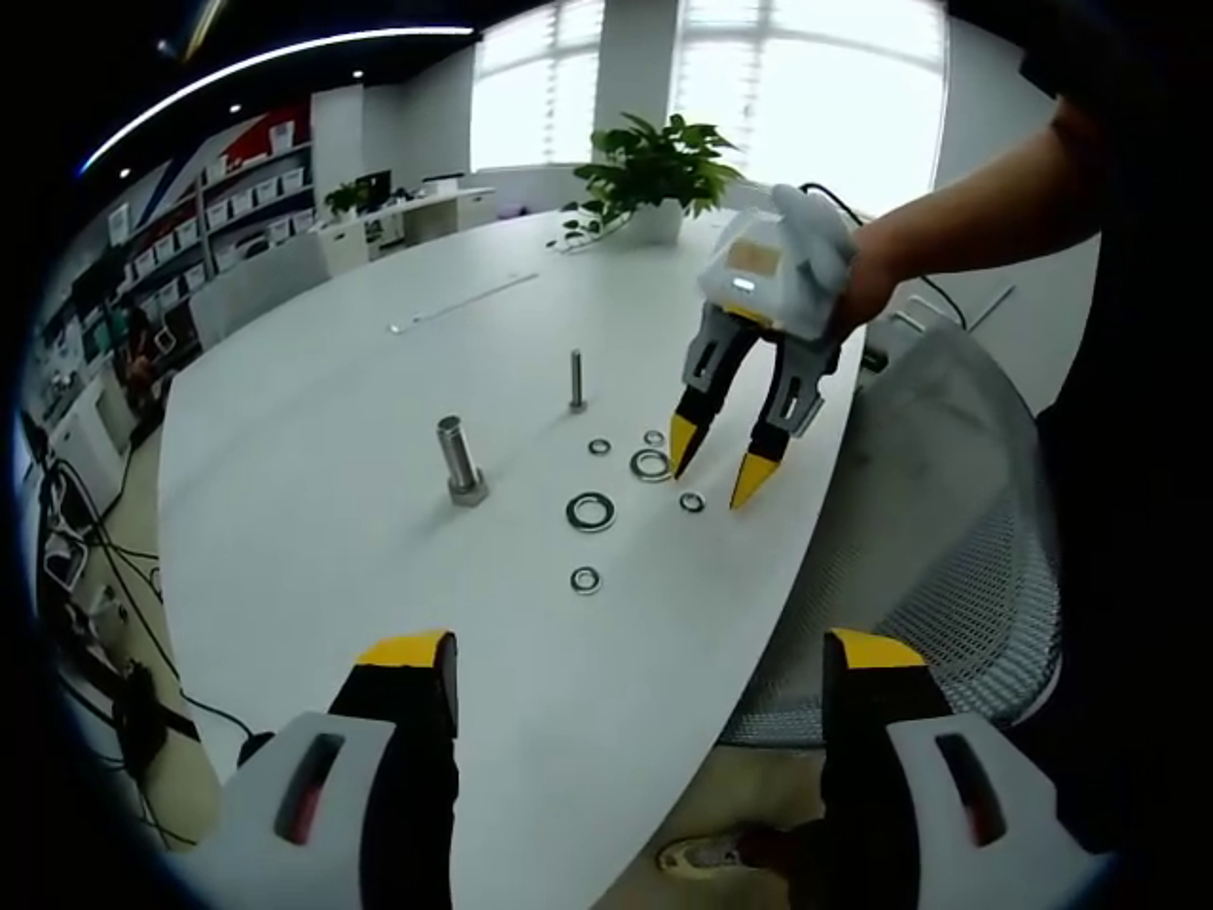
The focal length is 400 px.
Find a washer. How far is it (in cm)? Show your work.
Location: (579, 501)
Opposite edges: (567, 511), (615, 511)
Span in pixels = 615 - 567 = 48 px
Actual span: about 3.4 cm
Distance from the camera = focal length * actual span / span in pixels = 400 * 3.4 / 48 = 28.3 cm
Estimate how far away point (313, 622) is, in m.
0.192
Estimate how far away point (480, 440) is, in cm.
33.3
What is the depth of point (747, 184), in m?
2.163
